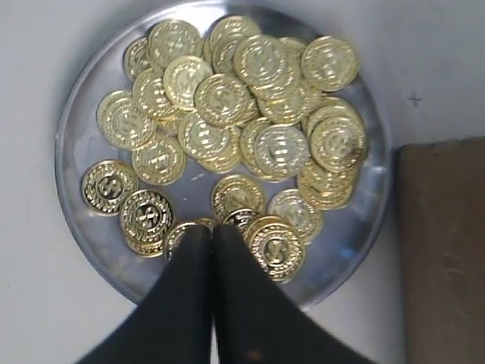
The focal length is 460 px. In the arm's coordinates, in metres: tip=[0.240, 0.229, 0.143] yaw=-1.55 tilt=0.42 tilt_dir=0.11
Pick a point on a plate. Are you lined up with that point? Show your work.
Plate: at (338, 250)
Where the gripper would land: (212, 203)
Gap right in the picture: about 0.075 m
Gap up in the picture: about -0.026 m
Picture right, in the arm's axes = (cos(yaw), sin(yaw)) = (cos(-1.55), sin(-1.55)) = (0.021, -1.000)
Picture up, in the arm's axes = (-sin(yaw), cos(yaw)) = (1.000, 0.021)
Move = gap right * picture right + gap up * picture up = 0.075 * (0.021, -1.000) + (-0.026) * (1.000, 0.021) = (-0.024, -0.076) m
Goal = tip + move = (0.240, 0.229) + (-0.024, -0.076) = (0.216, 0.153) m
Distance to move = sqrt((-0.024)^2 + (-0.076)^2) = 0.080 m
Lined up (within 0.02 m)? 0.080 >= 0.02, so no
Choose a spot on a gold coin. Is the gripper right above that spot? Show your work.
Gold coin: at (108, 182)
Where the gripper would land: (212, 203)
Gap right in the picture: about -0.065 m
Gap up in the picture: about 0.011 m
Picture right, in the arm's axes = (cos(yaw), sin(yaw)) = (cos(-1.55), sin(-1.55)) = (0.021, -1.000)
Picture up, in the arm's axes = (-sin(yaw), cos(yaw)) = (1.000, 0.021)
Move = gap right * picture right + gap up * picture up = -0.065 * (0.021, -1.000) + 0.011 * (1.000, 0.021) = (0.010, 0.065) m
Goal = tip + move = (0.240, 0.229) + (0.010, 0.065) = (0.250, 0.294) m
Distance to move = sqrt(0.010^2 + 0.065^2) = 0.066 m
Lined up (within 0.02 m)? 0.066 >= 0.02, so no
